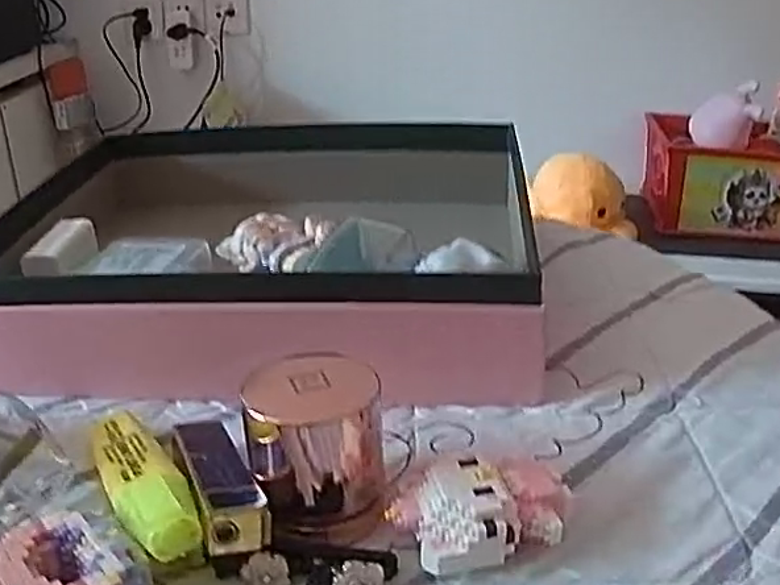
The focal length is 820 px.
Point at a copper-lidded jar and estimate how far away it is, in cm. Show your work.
Location: (311, 414)
Edge pixels: (247, 454), (383, 445)
Size in the image = √((383 - 247)² + (454 - 445)²) = 136 px
Real size ≈ 4.3 cm
Distance = focal length · real size / size in the image = 820 · 4.3 / 136 = 25.9 cm
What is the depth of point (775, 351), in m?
0.35
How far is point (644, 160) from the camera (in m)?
1.40
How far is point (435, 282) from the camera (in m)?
0.30
